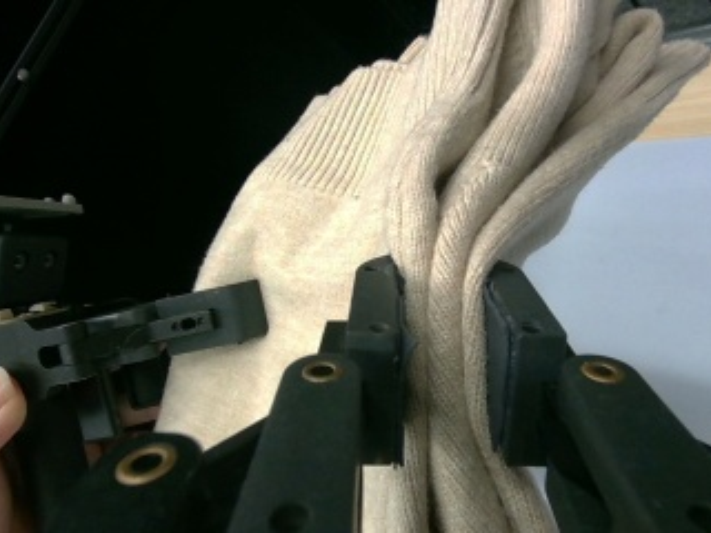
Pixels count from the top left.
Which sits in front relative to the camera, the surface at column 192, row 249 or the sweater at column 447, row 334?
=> the sweater at column 447, row 334
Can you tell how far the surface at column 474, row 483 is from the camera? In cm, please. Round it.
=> 9 cm
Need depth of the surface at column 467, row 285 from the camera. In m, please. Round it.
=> 0.09 m
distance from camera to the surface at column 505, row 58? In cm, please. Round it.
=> 11 cm
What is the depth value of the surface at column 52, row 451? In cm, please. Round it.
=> 22 cm
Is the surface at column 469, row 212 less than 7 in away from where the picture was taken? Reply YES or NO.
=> YES
